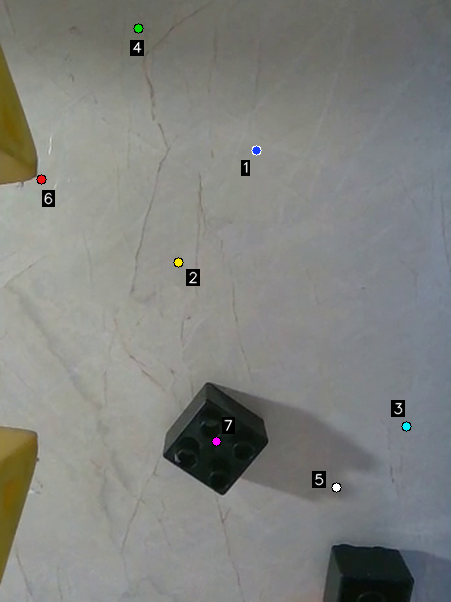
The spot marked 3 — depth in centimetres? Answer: Approx. 23.2 cm.
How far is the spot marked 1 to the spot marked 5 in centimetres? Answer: Approx. 15.3 cm.
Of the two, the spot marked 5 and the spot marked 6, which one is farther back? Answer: The spot marked 5.
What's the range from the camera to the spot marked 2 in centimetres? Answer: Approx. 21.1 cm.
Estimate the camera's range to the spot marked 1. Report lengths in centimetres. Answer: Approx. 20.3 cm.
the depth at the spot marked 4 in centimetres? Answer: Approx. 19.1 cm.
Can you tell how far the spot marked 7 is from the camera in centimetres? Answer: Approx. 20.7 cm.
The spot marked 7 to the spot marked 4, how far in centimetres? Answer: Approx. 16.1 cm.
